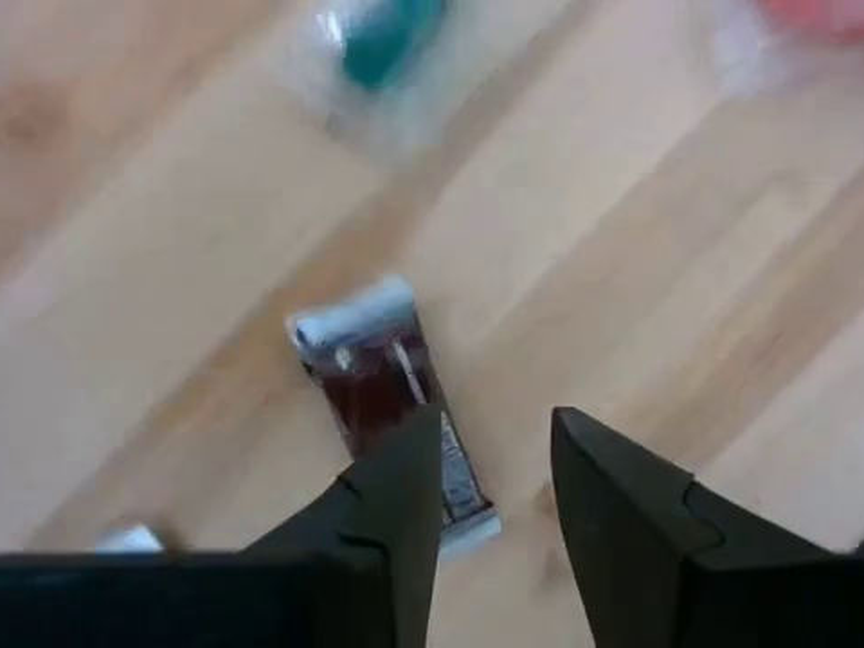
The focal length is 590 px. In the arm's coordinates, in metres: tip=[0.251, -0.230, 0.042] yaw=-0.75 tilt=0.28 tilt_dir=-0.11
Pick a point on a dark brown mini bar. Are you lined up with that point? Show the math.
Dark brown mini bar: at (387, 389)
Spot straight below the gripper: (446, 370)
Offset right in the image ≈ -0.016 m
Offset up in the image ≈ -0.002 m
Image right, in the arm's axes = (cos(yaw), sin(yaw)) = (cos(-0.75), sin(-0.75)) = (0.732, -0.682)
Image up, in the arm's axes = (-sin(yaw), cos(yaw)) = (0.682, 0.732)
Move = offset right × image right + offset up × image up = -0.016 × (0.732, -0.682) + (-0.002) × (0.682, 0.732) = (-0.013, 0.009) m
Goal = tip + move = (0.251, -0.230) + (-0.013, 0.009) = (0.238, -0.221) m
Length of the move = √((-0.013)² + 0.009²) = 0.016 m
Lined up (within 0.02 m)? 0.016 < 0.02, so yes
